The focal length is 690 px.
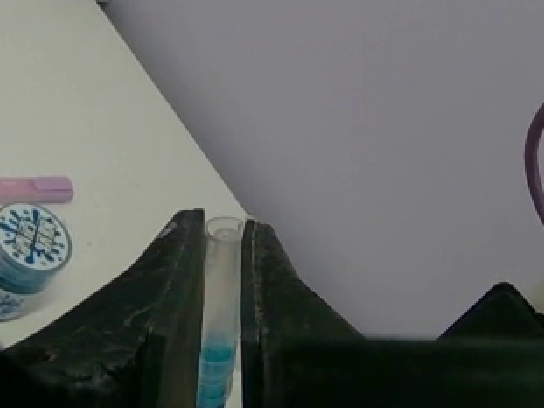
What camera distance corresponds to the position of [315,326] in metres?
0.088

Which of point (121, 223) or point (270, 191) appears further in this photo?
point (270, 191)

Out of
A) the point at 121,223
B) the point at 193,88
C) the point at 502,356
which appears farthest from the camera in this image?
the point at 193,88

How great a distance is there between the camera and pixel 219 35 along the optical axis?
87.3 cm

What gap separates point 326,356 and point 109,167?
711mm

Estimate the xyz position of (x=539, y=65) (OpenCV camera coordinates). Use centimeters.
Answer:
(27.1, -14.0, 69.4)

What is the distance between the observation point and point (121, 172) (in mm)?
732

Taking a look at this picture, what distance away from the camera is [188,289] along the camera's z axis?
0.353 ft

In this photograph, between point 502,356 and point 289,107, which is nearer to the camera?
point 502,356

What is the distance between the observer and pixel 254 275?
10.8 cm

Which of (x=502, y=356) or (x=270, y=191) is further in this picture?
(x=270, y=191)

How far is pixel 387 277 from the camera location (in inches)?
32.18

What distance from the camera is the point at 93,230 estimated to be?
649 millimetres

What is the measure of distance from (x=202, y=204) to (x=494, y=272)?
332 millimetres

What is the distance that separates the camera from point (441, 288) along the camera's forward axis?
788 mm

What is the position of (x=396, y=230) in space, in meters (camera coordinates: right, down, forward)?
(0.142, 0.029, 0.801)

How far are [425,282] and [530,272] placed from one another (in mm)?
116

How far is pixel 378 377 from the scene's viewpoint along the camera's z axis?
1.33 inches

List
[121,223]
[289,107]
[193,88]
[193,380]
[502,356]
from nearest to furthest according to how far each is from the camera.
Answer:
[502,356]
[193,380]
[121,223]
[289,107]
[193,88]

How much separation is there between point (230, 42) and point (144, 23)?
14.3 centimetres

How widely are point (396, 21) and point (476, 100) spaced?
0.125m

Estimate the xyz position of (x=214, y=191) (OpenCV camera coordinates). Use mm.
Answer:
(-70, -16, 830)

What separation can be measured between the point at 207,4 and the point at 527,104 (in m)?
0.415
